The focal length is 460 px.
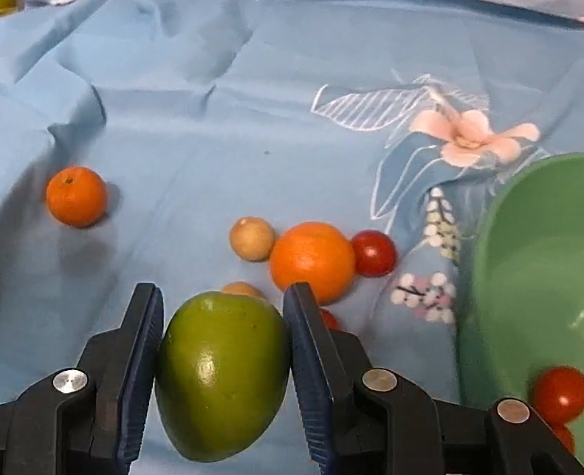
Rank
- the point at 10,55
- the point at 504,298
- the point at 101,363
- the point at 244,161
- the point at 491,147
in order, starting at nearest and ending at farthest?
the point at 101,363, the point at 504,298, the point at 491,147, the point at 244,161, the point at 10,55

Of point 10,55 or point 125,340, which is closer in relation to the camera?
point 125,340

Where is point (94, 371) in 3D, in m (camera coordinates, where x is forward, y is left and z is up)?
(0.083, 0.039, -0.028)

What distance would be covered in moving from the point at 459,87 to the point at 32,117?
0.374 m

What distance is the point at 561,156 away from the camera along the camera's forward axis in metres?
0.220

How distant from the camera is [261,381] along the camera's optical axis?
0.329 ft

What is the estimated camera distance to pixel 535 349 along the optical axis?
8.99 inches

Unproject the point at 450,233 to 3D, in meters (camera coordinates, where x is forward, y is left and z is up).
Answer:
(0.249, -0.091, 0.001)

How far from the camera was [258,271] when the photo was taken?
27.0 cm

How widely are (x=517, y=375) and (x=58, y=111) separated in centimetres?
37.1

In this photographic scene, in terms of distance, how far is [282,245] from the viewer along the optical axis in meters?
0.245

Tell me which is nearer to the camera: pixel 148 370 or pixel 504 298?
pixel 148 370

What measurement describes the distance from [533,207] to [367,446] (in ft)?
0.660

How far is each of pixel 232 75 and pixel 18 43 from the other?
0.960ft

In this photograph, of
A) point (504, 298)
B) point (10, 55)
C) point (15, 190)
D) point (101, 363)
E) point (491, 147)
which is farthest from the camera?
point (10, 55)

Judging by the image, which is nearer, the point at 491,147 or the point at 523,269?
the point at 523,269

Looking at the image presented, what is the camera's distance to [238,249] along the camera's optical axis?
266 millimetres

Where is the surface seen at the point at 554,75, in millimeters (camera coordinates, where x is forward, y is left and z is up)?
(409, -290, 159)

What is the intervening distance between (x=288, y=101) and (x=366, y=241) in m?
0.142

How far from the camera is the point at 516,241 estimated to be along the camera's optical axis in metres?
0.235

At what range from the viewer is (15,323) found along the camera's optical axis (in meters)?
0.235

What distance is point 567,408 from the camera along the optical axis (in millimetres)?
185

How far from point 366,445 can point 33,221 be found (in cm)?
28.7
